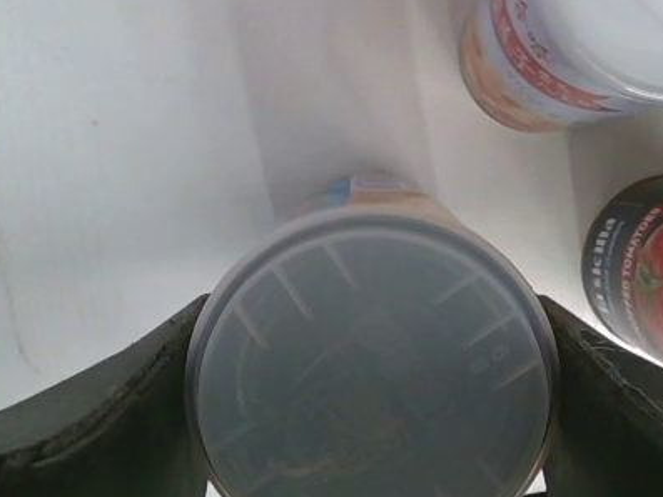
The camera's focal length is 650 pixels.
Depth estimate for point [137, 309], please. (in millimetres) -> 269 millimetres.
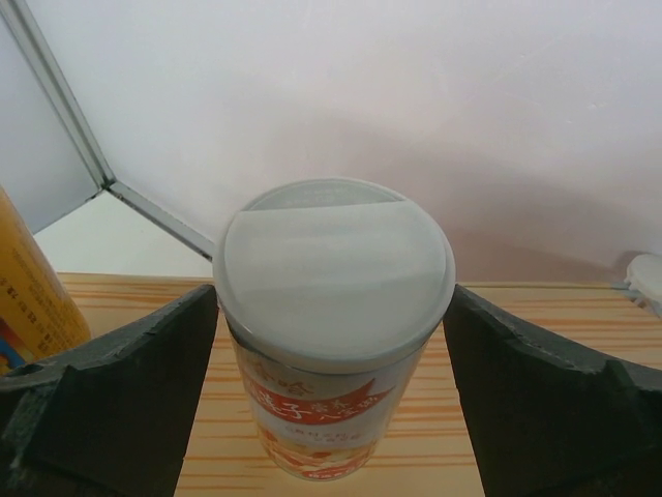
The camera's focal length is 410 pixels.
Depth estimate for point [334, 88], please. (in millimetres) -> 326 millimetres.
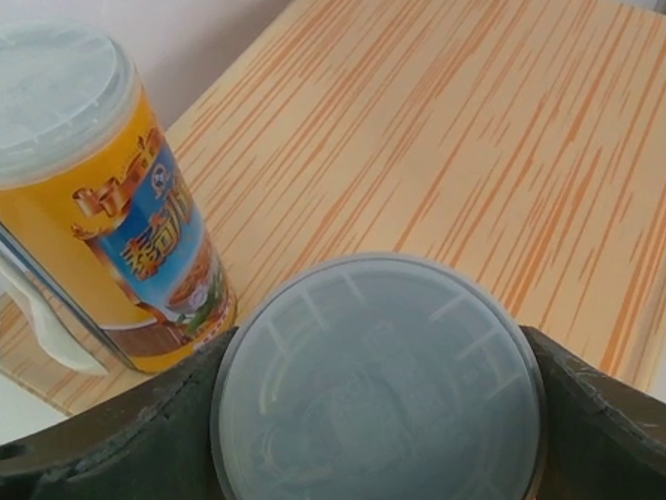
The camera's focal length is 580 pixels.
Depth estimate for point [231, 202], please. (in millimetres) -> 333 millimetres.
